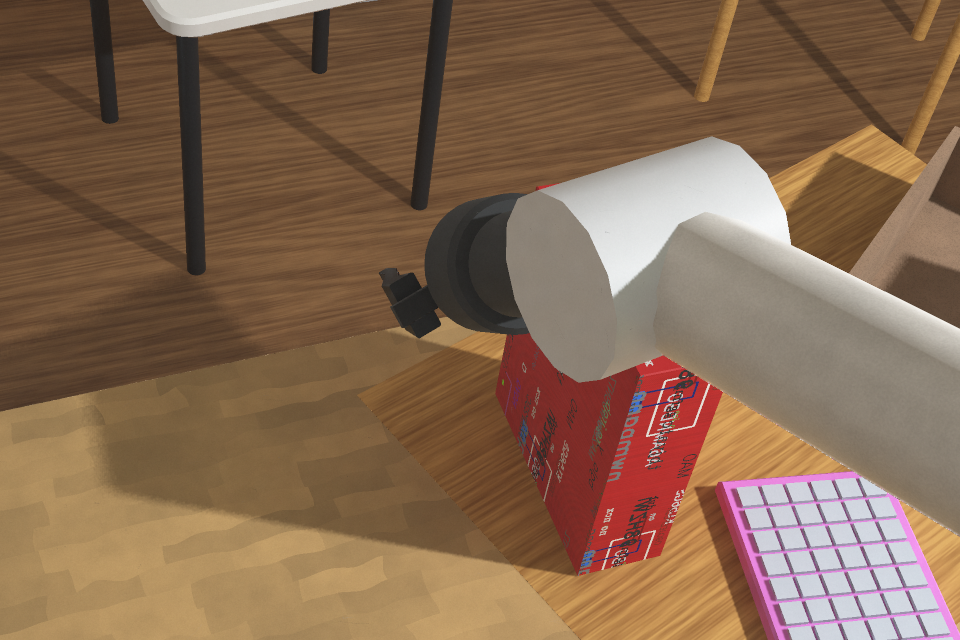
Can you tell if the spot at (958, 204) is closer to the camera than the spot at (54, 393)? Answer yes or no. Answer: yes
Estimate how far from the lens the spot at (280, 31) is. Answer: Estimated at 2.53 meters.
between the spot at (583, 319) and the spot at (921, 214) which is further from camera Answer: The spot at (921, 214).
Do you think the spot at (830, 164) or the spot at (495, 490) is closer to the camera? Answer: Going with the spot at (495, 490).
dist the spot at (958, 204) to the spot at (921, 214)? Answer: roughly 0.04 meters
